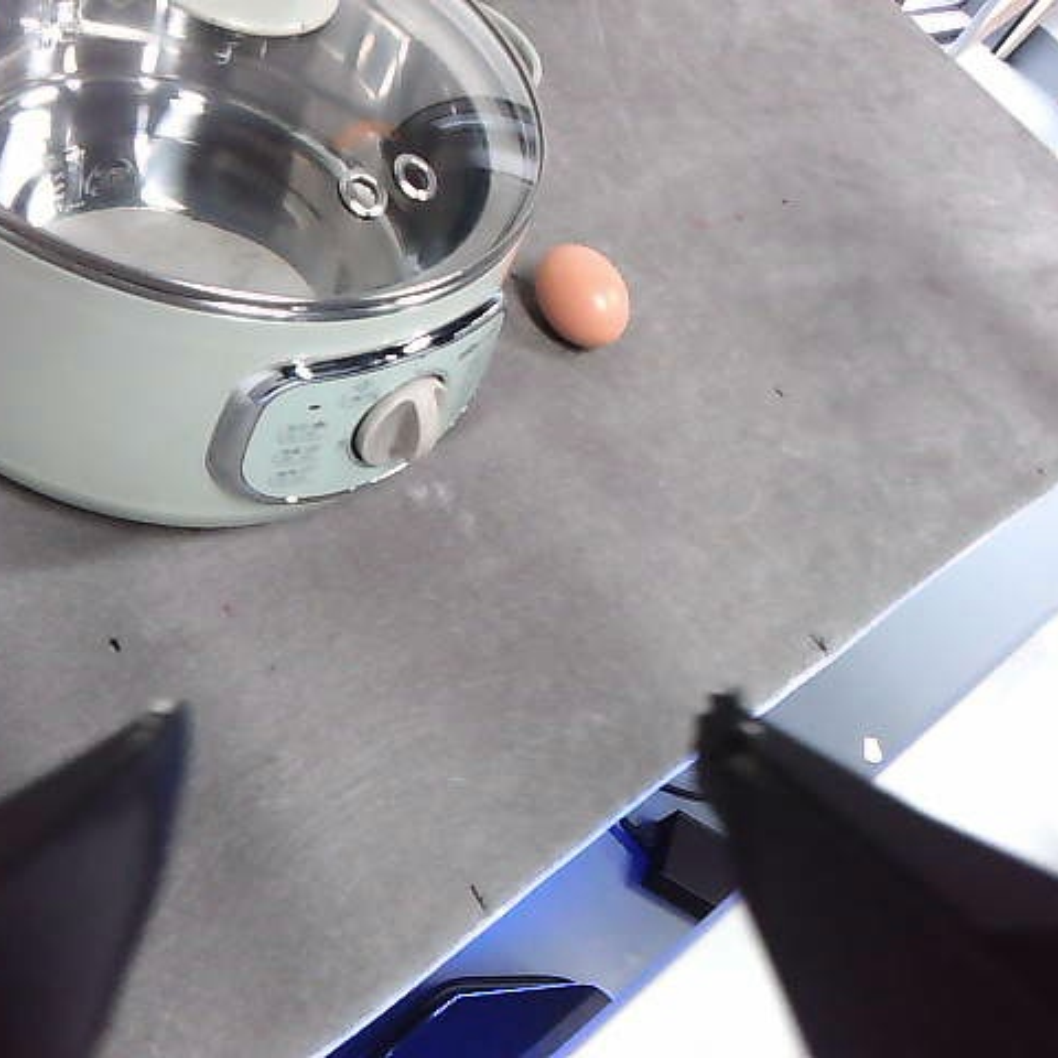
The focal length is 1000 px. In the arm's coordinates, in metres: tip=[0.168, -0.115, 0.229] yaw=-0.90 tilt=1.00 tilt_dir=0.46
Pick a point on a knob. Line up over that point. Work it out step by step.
Knob: at (402, 424)
Spot straight below the gripper: (222, 1020)
Gap right in the image: about 0.028 m
Gap up in the image: about 0.174 m
Image right, in the arm's axes = (cos(yaw), sin(yaw)) = (cos(-0.90), sin(-0.90)) = (0.622, -0.783)
Image up, in the arm's axes = (-sin(yaw), cos(yaw)) = (0.783, 0.622)
Move = gap right * image right + gap up * image up = 0.028 * (0.622, -0.783) + 0.174 * (0.783, 0.622) = (0.154, 0.086) m
Goal = tip + move = (0.168, -0.115) + (0.154, 0.086) = (0.322, -0.029) m
Length of the move = sqrt(0.154^2 + 0.086^2) = 0.176 m
Lined up before moving (within 0.02 m)? 0.176 >= 0.02, so no
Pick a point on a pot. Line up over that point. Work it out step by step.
Pot: at (173, 252)
Spot straight below the gripper: (222, 1020)
Gap right in the image: about -0.064 m
Gap up in the image: about 0.312 m
Image right, in the arm's axes = (cos(yaw), sin(yaw)) = (cos(-0.90), sin(-0.90)) = (0.622, -0.783)
Image up, in the arm's axes = (-sin(yaw), cos(yaw)) = (0.783, 0.622)
Move = gap right * image right + gap up * image up = -0.064 * (0.622, -0.783) + 0.312 * (0.783, 0.622) = (0.204, 0.244) m
Goal = tip + move = (0.168, -0.115) + (0.204, 0.244) = (0.372, 0.129) m
Length of the move = sqrt(0.204^2 + 0.244^2) = 0.318 m
Lined up before moving (within 0.02 m)? 0.318 >= 0.02, so no
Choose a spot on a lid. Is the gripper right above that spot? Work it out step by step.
Lid: at (276, 166)
Spot straight below the gripper: (222, 1020)
Gap right in the image: about -0.025 m (measured in the arm's xy plane; from this camera angle, the point appears right of the landing spot)
Gap up in the image: about 0.343 m
Image right, in the arm's axes = (cos(yaw), sin(yaw)) = (cos(-0.90), sin(-0.90)) = (0.622, -0.783)
Image up, in the arm's axes = (-sin(yaw), cos(yaw)) = (0.783, 0.622)
Move = gap right * image right + gap up * image up = -0.025 * (0.622, -0.783) + 0.343 * (0.783, 0.622) = (0.253, 0.233) m
Goal = tip + move = (0.168, -0.115) + (0.253, 0.233) = (0.421, 0.118) m
Length of the move = sqrt(0.253^2 + 0.233^2) = 0.344 m
Lined up (within 0.02 m)? 0.344 >= 0.02, so no
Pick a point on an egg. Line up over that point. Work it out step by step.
Egg: at (585, 298)
Spot straight below the gripper: (222, 1020)
Gap right in the image: about 0.139 m
Gap up in the image: about 0.338 m
Image right, in the arm's axes = (cos(yaw), sin(yaw)) = (cos(-0.90), sin(-0.90)) = (0.622, -0.783)
Image up, in the arm's axes = (-sin(yaw), cos(yaw)) = (0.783, 0.622)
Move = gap right * image right + gap up * image up = 0.139 * (0.622, -0.783) + 0.338 * (0.783, 0.622) = (0.351, 0.101) m
Goal = tip + move = (0.168, -0.115) + (0.351, 0.101) = (0.519, -0.014) m
Length of the move = sqrt(0.351^2 + 0.101^2) = 0.365 m
Lined up before moving (within 0.02 m)? 0.365 >= 0.02, so no
